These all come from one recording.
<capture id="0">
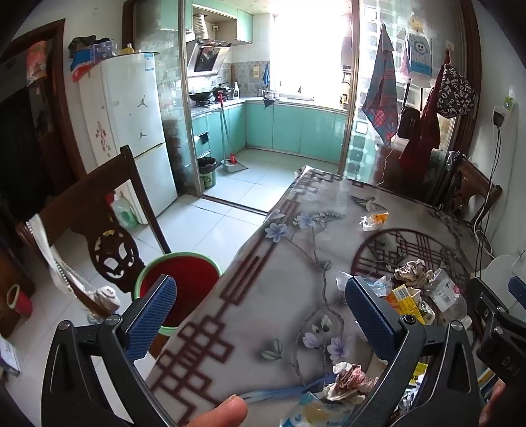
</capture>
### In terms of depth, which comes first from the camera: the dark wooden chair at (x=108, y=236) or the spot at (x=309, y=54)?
the dark wooden chair at (x=108, y=236)

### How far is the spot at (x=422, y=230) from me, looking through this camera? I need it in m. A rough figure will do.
0.5m

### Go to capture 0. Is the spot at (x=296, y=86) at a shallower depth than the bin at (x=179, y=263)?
no

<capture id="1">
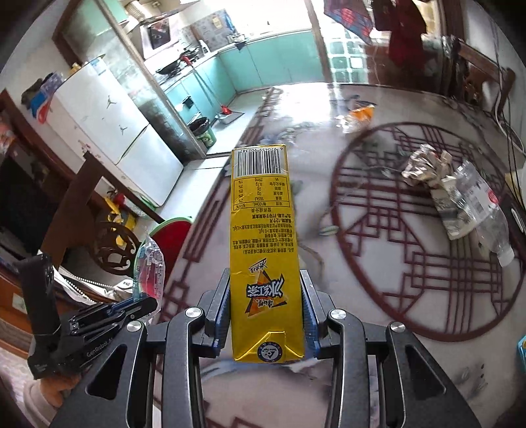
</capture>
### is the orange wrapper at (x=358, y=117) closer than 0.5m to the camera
yes

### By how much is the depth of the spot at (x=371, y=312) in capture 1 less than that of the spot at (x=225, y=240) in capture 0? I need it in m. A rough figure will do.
1.3m

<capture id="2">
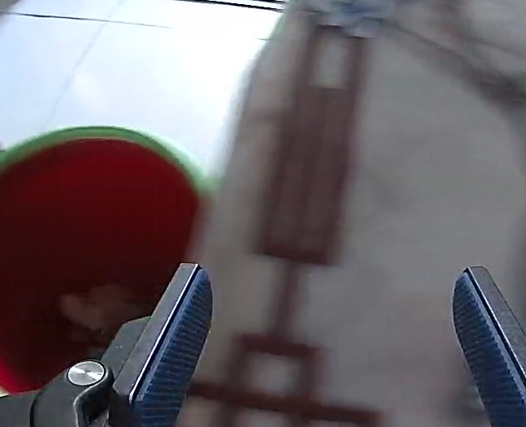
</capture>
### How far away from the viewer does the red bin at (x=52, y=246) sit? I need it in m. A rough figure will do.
0.5m

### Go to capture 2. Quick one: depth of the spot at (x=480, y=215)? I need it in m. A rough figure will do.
0.3m

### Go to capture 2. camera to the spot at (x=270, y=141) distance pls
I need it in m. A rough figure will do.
0.3m

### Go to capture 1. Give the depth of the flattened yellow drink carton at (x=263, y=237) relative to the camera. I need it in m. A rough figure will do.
0.1m

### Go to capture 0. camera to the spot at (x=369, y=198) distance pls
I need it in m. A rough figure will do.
0.6m

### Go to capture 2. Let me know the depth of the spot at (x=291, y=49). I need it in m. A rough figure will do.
0.3m

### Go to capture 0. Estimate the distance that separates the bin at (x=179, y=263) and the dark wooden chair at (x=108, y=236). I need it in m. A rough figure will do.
0.2m

